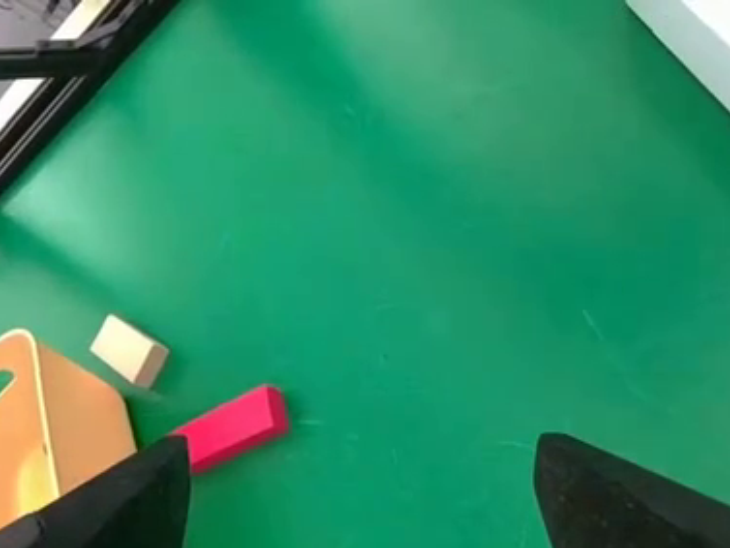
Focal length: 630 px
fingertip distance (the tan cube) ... 317 mm.
